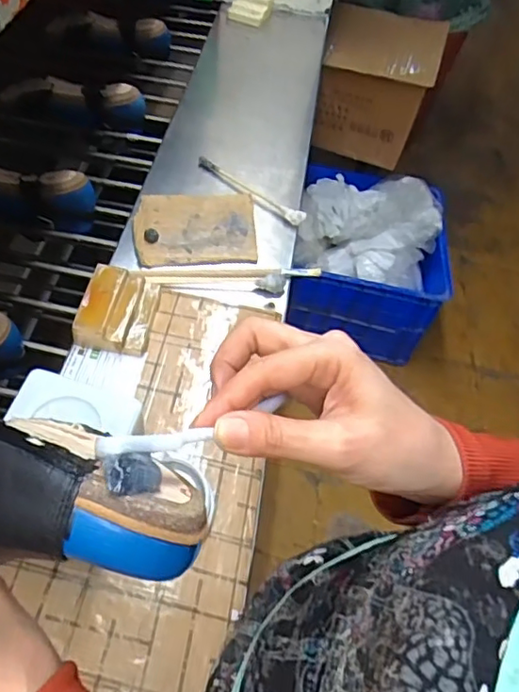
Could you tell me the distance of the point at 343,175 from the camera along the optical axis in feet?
5.361

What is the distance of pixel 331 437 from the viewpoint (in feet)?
0.871

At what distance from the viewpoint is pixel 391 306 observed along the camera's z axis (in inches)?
58.06

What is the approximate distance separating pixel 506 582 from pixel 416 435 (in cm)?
7.7

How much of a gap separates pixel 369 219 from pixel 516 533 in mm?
1374

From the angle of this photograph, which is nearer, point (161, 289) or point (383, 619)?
point (383, 619)

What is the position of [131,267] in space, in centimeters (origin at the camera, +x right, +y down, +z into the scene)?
(-17.3, -10.7, 74.3)

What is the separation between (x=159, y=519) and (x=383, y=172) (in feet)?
5.079

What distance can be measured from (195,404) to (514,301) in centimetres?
159.3

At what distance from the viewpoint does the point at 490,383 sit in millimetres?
1725

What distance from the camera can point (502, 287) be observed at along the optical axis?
195.5 centimetres

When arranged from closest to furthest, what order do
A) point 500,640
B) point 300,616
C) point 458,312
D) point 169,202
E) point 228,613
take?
point 500,640 → point 300,616 → point 228,613 → point 169,202 → point 458,312

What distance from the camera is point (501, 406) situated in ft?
5.547

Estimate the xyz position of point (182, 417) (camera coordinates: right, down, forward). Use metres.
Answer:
(-0.083, 0.072, 0.615)

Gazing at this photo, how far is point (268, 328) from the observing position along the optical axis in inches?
11.87

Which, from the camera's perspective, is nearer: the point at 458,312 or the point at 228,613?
the point at 228,613

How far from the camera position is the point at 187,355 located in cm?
65.5

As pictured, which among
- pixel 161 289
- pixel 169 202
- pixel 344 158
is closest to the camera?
pixel 161 289

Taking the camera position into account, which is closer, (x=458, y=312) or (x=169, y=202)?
(x=169, y=202)

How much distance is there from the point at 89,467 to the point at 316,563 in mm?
267

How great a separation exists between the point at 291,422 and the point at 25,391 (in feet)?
1.028

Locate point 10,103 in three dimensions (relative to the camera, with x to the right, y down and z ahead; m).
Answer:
(-0.435, -0.424, 0.903)

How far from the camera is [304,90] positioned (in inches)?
44.78
